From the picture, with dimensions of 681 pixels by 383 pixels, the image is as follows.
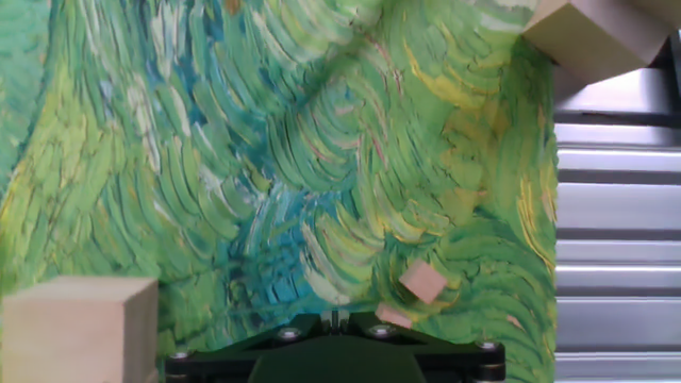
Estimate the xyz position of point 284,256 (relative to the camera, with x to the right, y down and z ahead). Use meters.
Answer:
(-0.039, 0.046, 0.315)

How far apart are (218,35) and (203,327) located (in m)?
0.188

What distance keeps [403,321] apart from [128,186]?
0.637 ft

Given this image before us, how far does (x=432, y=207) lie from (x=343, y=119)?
84 millimetres

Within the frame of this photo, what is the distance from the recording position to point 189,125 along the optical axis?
30.8cm

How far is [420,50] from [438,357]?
0.232 m

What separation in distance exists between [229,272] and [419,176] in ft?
0.460

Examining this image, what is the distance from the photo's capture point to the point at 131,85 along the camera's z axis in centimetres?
30.4

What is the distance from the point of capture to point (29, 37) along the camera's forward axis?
0.298 metres

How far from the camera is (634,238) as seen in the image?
1.100 feet

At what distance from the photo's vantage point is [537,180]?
327mm

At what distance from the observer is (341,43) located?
30.8cm

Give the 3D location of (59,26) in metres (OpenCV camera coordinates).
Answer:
(-0.177, -0.100, 0.300)

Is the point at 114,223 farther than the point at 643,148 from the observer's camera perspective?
No

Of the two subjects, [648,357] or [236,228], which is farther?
[648,357]

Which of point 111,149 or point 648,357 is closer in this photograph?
point 111,149

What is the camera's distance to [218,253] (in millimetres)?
312

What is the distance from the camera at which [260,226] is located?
31.3 cm

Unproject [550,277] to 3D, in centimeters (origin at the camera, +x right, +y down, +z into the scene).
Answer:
(14.1, 6.2, 33.0)

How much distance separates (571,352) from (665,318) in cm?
7.2

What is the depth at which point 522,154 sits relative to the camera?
326 millimetres
